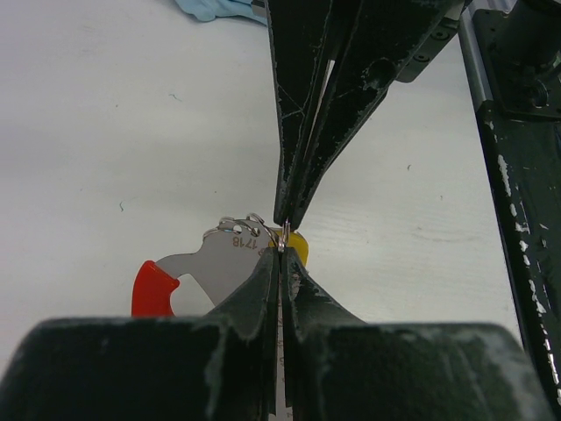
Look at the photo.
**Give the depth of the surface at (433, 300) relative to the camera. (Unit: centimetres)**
24.1

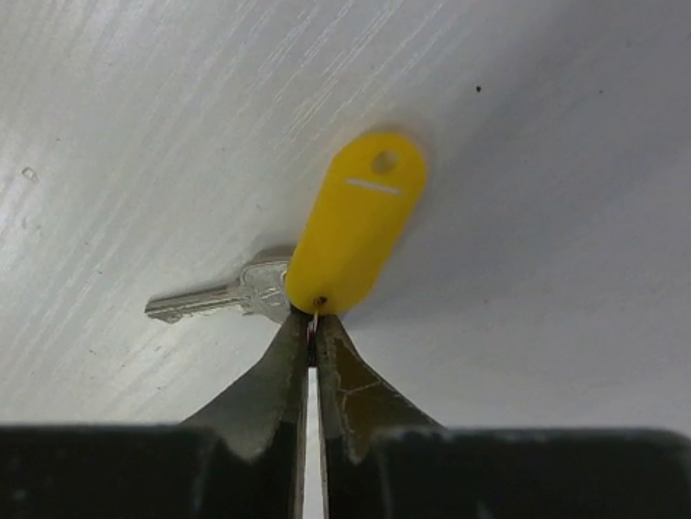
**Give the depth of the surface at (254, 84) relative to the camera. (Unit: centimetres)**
11.6

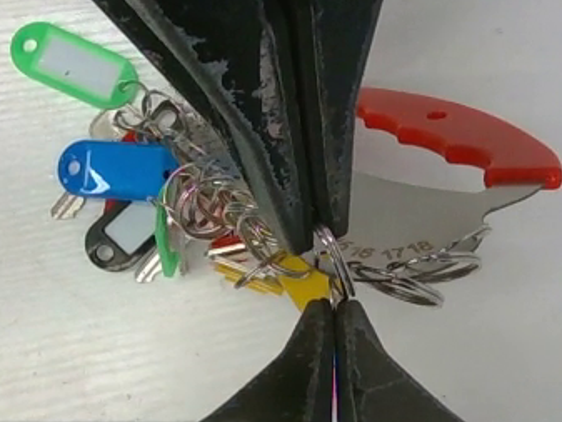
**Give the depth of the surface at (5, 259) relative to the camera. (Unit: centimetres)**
26.3

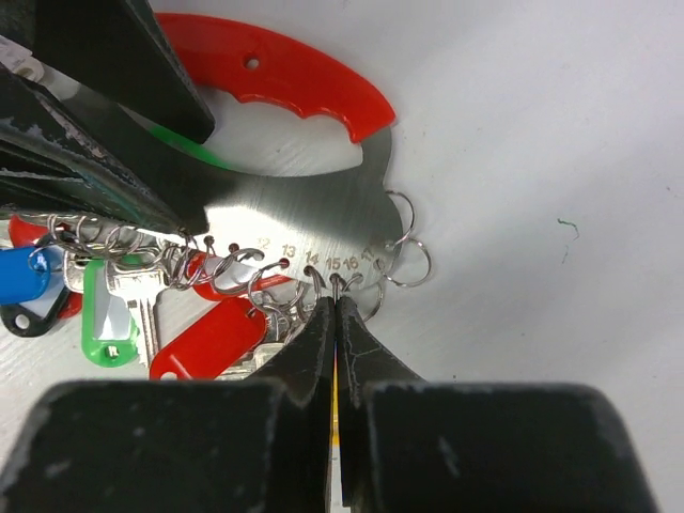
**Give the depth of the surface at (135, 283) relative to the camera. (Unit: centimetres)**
16.4

